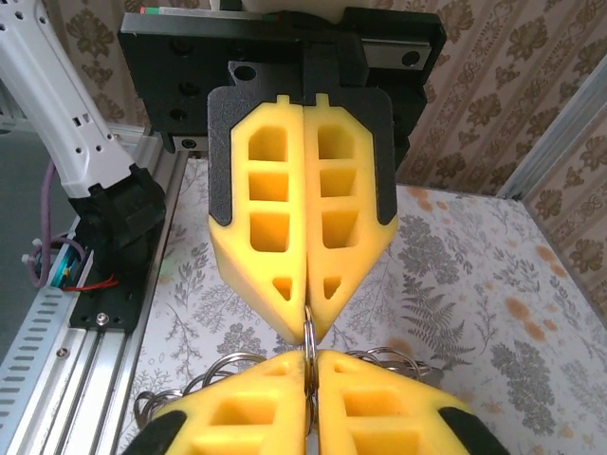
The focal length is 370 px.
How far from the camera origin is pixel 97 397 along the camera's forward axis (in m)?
0.379

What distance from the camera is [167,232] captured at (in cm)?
54.5

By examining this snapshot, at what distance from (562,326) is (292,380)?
669 millimetres

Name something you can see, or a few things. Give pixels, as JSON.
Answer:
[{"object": "ring", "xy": [308, 332]}]

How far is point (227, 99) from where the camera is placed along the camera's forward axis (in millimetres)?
101

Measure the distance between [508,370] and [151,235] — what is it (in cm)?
52.7

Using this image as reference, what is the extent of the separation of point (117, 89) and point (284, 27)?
64.5cm

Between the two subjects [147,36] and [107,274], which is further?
[107,274]

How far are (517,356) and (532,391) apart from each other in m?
0.049

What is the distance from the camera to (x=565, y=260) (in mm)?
715

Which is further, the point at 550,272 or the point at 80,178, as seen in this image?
the point at 550,272

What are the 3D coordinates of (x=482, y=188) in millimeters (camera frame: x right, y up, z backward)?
(418, 93, -874)

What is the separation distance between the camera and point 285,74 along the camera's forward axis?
4.29 inches

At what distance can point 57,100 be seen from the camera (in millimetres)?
333

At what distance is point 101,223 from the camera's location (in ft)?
1.251

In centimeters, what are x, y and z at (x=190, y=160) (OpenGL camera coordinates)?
(-20.9, 12.0, -66.5)

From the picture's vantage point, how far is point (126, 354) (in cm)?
41.7

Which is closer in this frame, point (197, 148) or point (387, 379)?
point (387, 379)
